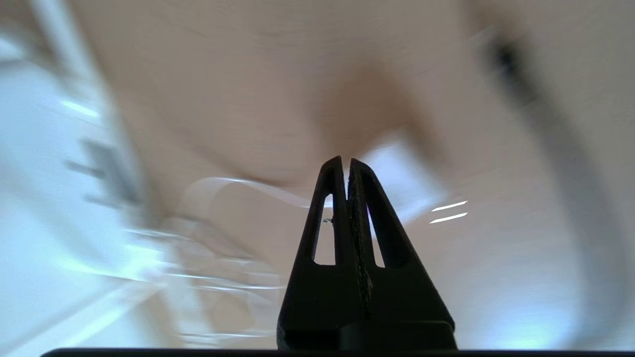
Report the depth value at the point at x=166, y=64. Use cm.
22.4
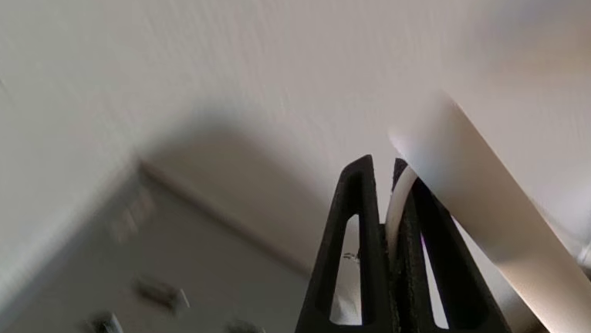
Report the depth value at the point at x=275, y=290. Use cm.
17.7
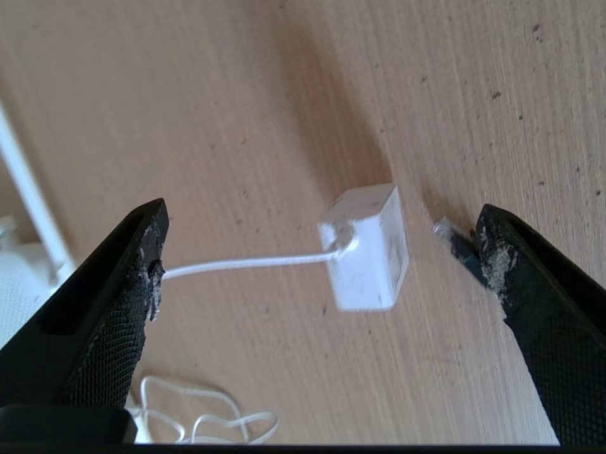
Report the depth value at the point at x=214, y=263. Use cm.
28.5
